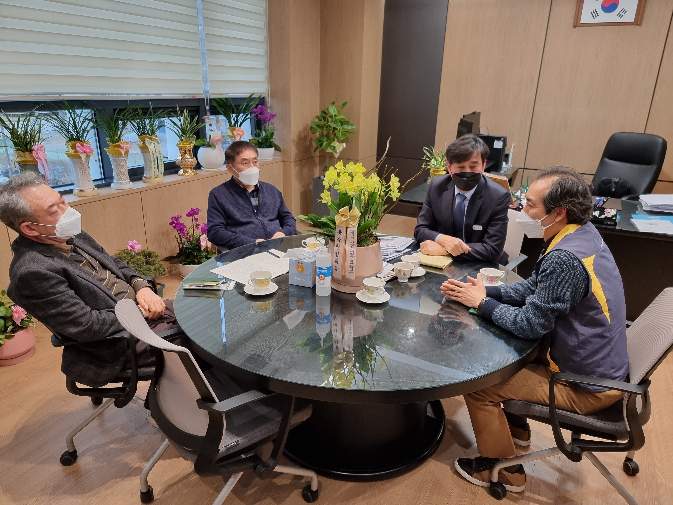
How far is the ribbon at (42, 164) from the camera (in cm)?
297.0
